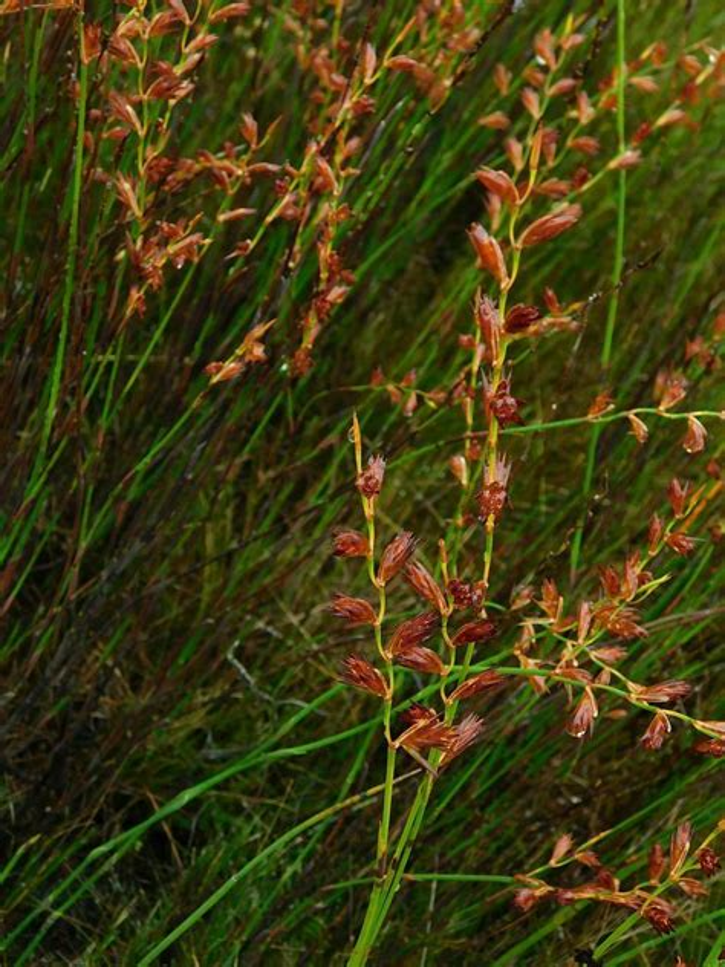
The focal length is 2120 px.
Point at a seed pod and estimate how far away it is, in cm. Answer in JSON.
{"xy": [488, 325], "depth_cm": 38.0}
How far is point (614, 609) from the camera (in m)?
0.413
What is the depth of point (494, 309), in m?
0.384
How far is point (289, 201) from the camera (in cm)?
49.3
